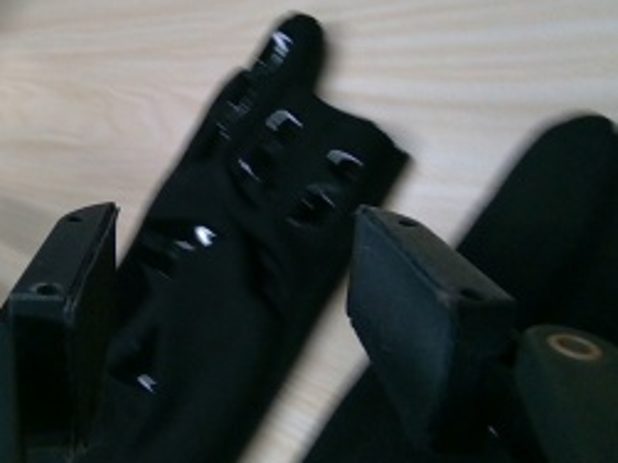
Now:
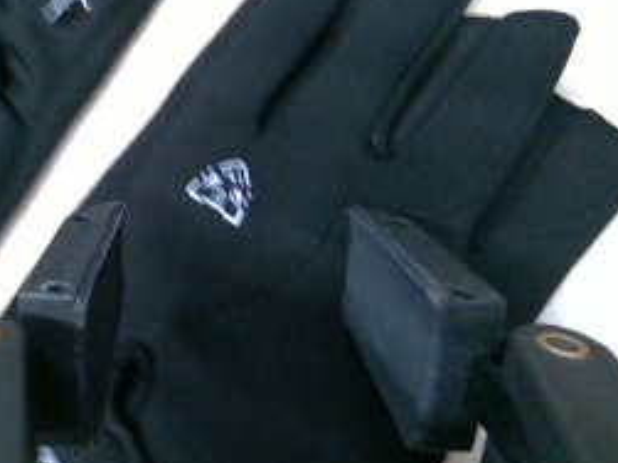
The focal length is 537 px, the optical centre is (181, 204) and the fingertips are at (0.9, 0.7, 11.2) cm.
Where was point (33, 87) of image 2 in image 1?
[284, 280]
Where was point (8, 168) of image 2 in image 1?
[268, 354]
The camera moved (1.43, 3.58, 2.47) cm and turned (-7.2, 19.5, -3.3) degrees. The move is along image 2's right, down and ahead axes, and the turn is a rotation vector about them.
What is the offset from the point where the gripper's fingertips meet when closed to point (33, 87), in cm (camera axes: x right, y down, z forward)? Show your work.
Match in image 1: (284, 280)
Lens distortion: small
With the camera's turn undone = (284, 280) rotated by (7.2, -19.5, 3.3) degrees = (97, 212)
Parallax in y = 212 − 87 = 125 px
Pixels from centre = 212 − 204 = 8 px
Depth = (focal length × move down − pixels from centre × move ahead) / parallax = (537 × 3.58 − 8 × 2.47) / 125 = (1922.46 − 19.76) / 125 = 1902.7 / 125 = 15.2 cm
Right of the camera = (x − centre x) × depth / focal length = (33 − 181) × 15.2 / 537 = -4.2 cm
Down from the camera = (y − centre y) × depth / focal length = (87 − 204) × 15.2 / 537 = -3.3 cm
From the fingertips = (right, down, depth) − fingertips = (-4.2, -3.3, 15.2) − (0.9, 0.7, 11.2) = (-5.1, -4.0, 4.0) cm
If I closed now, would that point be between the fingertips? no
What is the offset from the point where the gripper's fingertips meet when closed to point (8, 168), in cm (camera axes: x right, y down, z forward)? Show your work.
Match in image 1: (268, 354)
Lens distortion: small
With the camera's turn undone = (268, 354) rotated by (7.2, -19.5, 3.3) degrees = (77, 283)
Parallax in y = 283 − 168 = 115 px
Pixels from centre = 283 − 204 = 79 px
Depth = (focal length × move down − pixels from centre × move ahead) / parallax = (537 × 3.58 − 79 × 2.47) / 115 = (1922.46 − 195.13) / 115 = 1727.33 / 115 = 15.0 cm
Right of the camera = (x − centre x) × depth / focal length = (8 − 181) × 15.0 / 537 = -4.8 cm
Down from the camera = (y − centre y) × depth / focal length = (168 − 204) × 15.0 / 537 = -1.0 cm
From the fingertips = (right, down, depth) − fingertips = (-4.8, -1.0, 15.0) − (0.9, 0.7, 11.2) = (-5.7, -1.7, 3.8) cm
If I closed now, would that point be between the fingertips? no
